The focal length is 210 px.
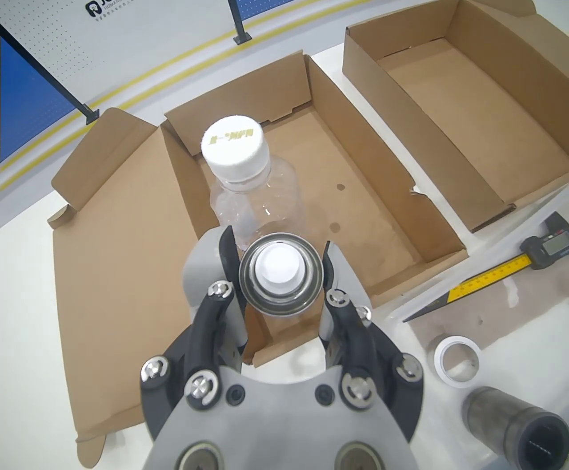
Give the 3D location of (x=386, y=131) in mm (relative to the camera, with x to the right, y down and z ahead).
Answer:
(152, -161, 297)

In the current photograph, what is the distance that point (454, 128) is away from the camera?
28.1 cm

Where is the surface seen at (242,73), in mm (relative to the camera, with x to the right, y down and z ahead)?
(-279, -1275, 1539)

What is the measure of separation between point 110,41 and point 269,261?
7.680 feet

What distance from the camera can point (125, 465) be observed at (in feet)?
0.721

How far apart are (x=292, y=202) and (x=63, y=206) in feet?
1.459

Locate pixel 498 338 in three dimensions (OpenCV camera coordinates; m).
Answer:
(0.229, 0.099, 0.205)

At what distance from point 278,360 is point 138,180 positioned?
28.0 cm

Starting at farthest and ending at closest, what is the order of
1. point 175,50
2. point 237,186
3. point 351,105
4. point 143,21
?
point 175,50
point 143,21
point 351,105
point 237,186

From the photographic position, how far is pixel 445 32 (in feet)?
1.063

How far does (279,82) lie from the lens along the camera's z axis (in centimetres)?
28.8

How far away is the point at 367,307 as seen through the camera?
9.3 centimetres

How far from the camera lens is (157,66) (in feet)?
5.561

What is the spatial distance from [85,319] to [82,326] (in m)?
0.011

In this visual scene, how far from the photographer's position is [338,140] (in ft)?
0.978

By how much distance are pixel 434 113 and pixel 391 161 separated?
16.6 cm

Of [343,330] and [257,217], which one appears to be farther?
[257,217]

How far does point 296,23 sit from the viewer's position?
64.51 inches

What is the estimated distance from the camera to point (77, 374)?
0.827 feet

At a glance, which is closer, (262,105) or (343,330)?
(343,330)

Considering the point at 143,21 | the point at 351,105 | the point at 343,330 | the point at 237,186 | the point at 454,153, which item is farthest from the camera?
the point at 143,21

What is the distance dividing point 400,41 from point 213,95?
31.7 cm

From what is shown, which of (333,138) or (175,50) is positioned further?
(175,50)
